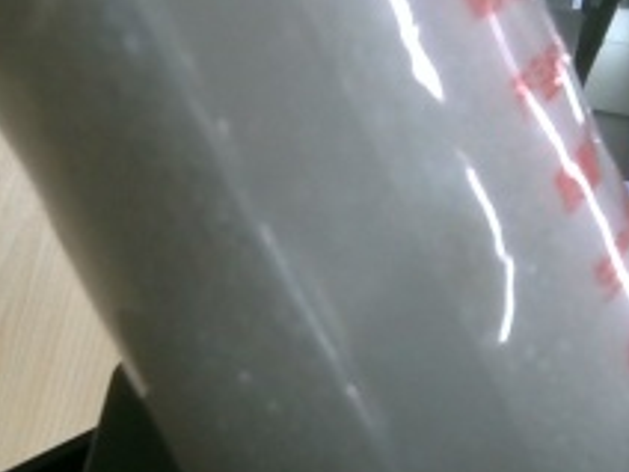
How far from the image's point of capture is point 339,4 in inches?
2.11

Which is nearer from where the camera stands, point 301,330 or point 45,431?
point 301,330

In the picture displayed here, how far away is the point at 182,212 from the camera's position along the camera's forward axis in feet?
0.189

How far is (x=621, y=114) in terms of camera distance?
335.2cm

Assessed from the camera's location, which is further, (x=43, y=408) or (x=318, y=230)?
(x=43, y=408)

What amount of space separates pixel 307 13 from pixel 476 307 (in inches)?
1.16

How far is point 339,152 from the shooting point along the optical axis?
5.6 centimetres

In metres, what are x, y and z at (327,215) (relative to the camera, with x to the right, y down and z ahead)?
(0.001, -0.002, 0.057)

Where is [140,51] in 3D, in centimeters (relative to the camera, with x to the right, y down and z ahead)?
(-1.4, -1.5, 5.4)

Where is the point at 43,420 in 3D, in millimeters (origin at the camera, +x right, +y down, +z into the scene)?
(-138, 94, 359)

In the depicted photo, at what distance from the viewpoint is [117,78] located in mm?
55

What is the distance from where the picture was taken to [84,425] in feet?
1.312

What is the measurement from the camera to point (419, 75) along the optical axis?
0.056m

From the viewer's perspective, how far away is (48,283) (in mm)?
331

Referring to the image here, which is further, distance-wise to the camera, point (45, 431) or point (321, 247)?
point (45, 431)

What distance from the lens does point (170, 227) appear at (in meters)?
0.058

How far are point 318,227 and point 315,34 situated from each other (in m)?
0.016
